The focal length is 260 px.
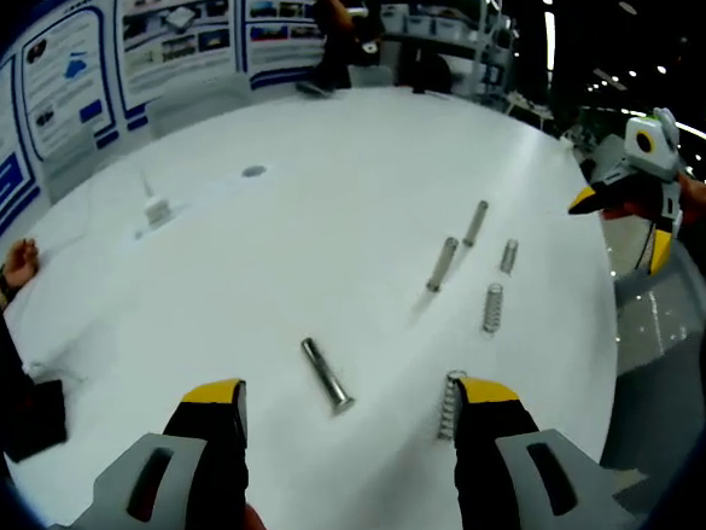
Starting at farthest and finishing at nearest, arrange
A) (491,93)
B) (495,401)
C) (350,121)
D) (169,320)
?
(491,93)
(350,121)
(169,320)
(495,401)

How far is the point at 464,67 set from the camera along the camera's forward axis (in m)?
1.880

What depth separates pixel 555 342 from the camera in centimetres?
19.4

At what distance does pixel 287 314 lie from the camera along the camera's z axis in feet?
0.683

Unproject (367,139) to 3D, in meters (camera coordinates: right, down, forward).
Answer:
(0.033, -0.273, 0.510)

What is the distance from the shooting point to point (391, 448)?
0.139 meters

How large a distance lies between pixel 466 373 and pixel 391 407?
0.220 feet

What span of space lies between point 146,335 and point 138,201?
30.3cm

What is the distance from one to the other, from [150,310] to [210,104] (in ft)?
2.864

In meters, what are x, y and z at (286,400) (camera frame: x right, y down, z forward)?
(-0.046, 0.096, 0.159)

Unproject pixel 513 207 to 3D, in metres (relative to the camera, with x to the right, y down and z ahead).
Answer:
(0.271, -0.097, 0.363)

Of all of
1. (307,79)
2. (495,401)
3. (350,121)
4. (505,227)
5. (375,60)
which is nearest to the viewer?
(495,401)

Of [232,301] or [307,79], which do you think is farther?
[307,79]

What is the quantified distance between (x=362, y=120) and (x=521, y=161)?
18.20 inches

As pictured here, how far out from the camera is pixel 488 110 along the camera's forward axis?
117.2 cm

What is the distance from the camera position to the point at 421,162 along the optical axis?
44.2 cm

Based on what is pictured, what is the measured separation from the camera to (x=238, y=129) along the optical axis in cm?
56.4

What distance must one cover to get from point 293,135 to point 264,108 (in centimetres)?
41.4

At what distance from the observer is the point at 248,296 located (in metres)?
0.218

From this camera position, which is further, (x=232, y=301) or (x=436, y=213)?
(x=436, y=213)

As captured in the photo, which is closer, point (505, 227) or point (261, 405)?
point (261, 405)

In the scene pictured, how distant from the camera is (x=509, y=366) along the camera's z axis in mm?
181

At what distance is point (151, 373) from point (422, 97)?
1459 millimetres
